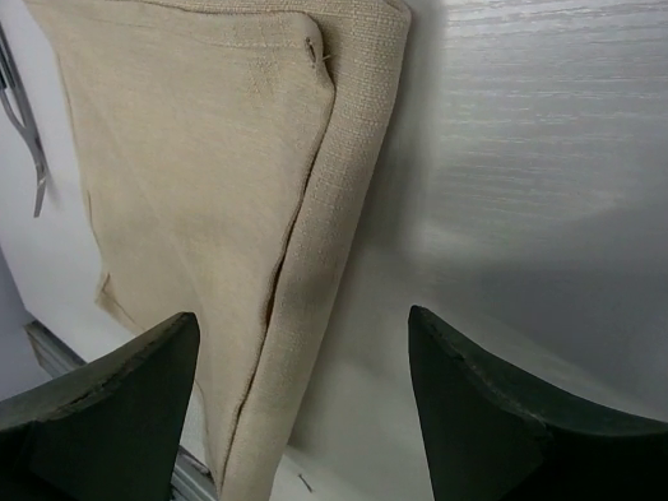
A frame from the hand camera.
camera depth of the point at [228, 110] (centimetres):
19.1
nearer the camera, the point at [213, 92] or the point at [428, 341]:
point at [428, 341]
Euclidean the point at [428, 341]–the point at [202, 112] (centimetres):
13.6
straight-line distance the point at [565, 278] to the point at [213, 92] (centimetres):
14.0
